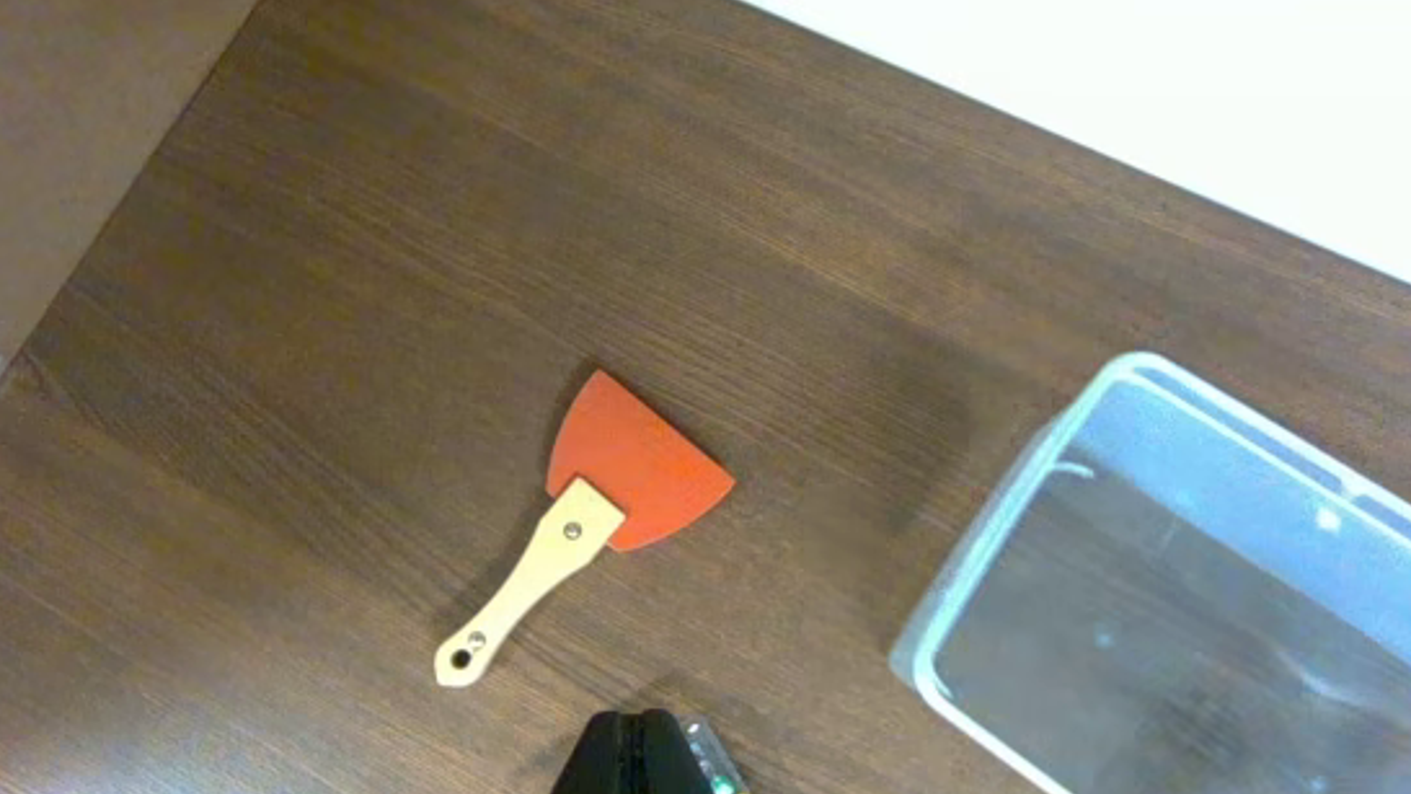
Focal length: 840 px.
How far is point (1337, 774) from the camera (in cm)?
42.1
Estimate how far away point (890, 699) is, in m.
0.439
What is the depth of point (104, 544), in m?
0.477
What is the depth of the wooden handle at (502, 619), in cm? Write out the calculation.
Actual size: about 12.6 cm
Edge pixels: (449, 687), (600, 497)
Apparent size = sqrt((600 - 449)^2 + (687 - 497)^2) = 243 px
Distance = focal length * actual size / apparent size = 840 * 12.6 / 243 = 43.6 cm
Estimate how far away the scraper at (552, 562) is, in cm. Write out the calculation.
Actual size: about 18.1 cm
Edge pixels: (448, 686), (667, 425)
Apparent size = sqrt((667 - 448)^2 + (686 - 425)^2) = 341 px
Distance = focal length * actual size / apparent size = 840 * 18.1 / 341 = 44.6 cm
